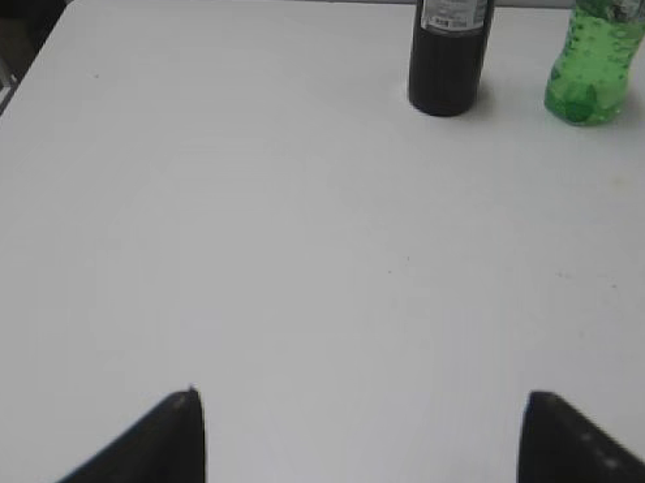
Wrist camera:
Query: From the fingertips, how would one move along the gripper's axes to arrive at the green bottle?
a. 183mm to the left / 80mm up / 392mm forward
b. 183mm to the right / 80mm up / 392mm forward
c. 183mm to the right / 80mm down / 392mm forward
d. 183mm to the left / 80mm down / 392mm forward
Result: b
